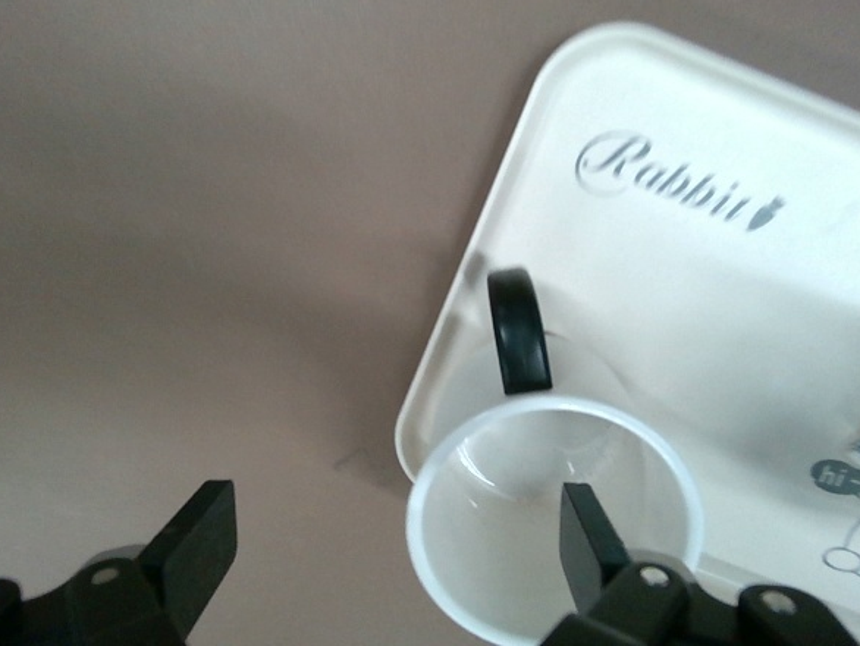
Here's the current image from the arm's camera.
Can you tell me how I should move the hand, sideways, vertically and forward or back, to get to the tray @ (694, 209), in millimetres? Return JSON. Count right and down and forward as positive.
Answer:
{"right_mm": 119, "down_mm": -93, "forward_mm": 80}
